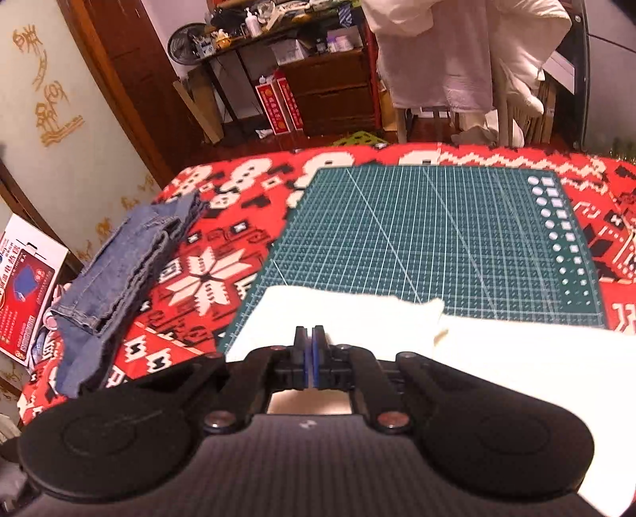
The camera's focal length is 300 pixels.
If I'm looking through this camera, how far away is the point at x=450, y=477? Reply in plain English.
1.4 inches, roughly.

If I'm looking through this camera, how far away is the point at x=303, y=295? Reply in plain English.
7.9 inches, roughly.

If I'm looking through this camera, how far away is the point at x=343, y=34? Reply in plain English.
46.5 inches, roughly.

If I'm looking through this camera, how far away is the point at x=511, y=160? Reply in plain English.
10.8 inches, roughly.

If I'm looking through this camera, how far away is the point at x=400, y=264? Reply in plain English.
9.0 inches, roughly.

